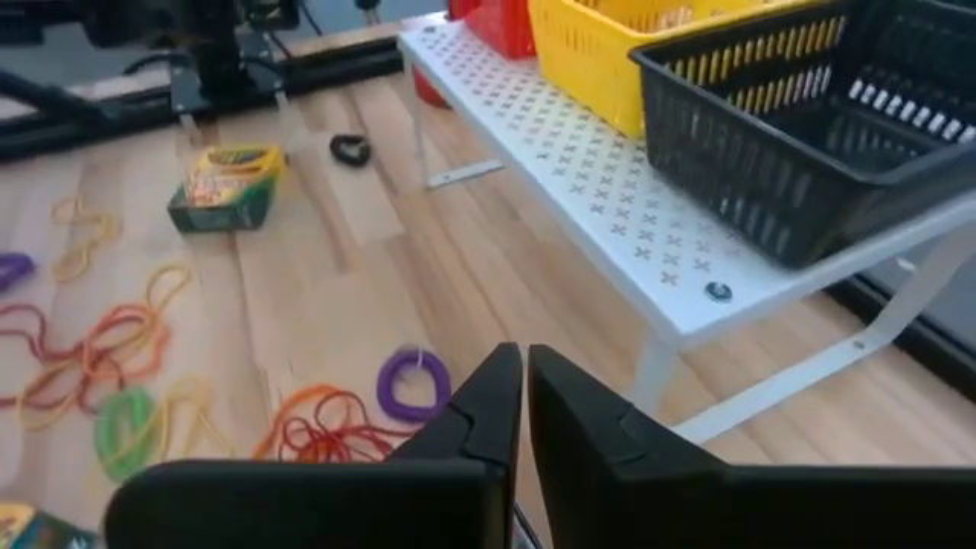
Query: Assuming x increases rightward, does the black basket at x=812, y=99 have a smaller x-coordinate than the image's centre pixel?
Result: no
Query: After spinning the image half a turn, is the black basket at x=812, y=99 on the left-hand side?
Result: yes
